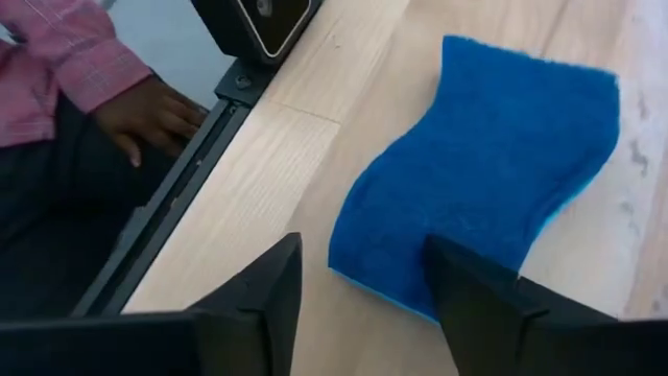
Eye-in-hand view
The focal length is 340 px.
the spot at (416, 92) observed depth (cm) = 13.4
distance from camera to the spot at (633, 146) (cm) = 11.4
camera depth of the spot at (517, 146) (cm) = 10.6
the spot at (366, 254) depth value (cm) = 10.4
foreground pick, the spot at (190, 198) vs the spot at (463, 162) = spot at (463, 162)
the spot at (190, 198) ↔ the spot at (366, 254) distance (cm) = 7.4
